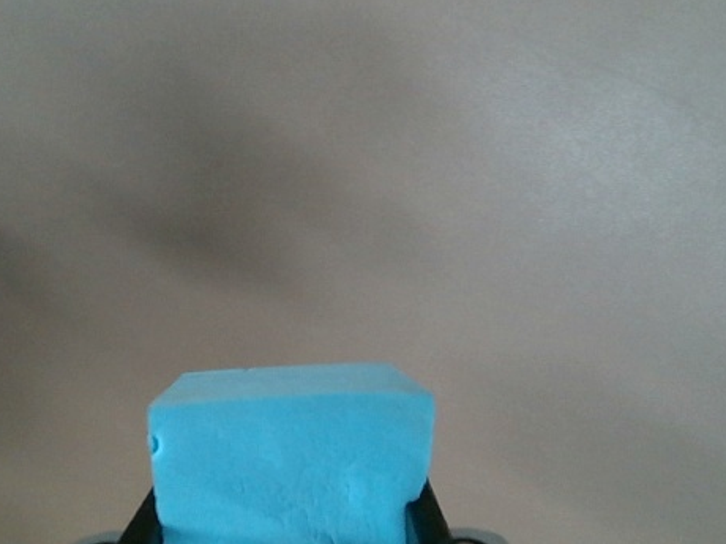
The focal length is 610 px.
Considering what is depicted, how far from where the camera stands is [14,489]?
1.443 feet

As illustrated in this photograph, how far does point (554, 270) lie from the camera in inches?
13.90

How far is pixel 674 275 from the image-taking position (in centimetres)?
34.8

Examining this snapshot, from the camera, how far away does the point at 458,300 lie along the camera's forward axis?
364 millimetres

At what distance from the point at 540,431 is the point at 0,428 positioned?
372 millimetres

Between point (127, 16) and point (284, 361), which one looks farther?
point (284, 361)

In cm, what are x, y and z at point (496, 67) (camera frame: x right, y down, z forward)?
(7.0, -10.8, 32.3)

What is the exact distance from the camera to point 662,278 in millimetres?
349

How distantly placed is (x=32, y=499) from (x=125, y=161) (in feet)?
0.888

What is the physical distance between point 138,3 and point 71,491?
33.8cm

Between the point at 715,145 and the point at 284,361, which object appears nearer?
the point at 715,145

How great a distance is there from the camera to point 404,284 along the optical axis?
0.364 metres

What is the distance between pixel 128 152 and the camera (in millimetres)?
355

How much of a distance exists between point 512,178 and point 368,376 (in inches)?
8.66

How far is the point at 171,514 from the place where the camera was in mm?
128

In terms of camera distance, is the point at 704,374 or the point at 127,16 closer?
the point at 127,16

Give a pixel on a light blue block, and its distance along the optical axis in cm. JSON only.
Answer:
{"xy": [284, 497], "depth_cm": 12.8}

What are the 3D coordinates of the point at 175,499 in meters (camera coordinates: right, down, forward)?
(-0.039, 0.048, 0.126)
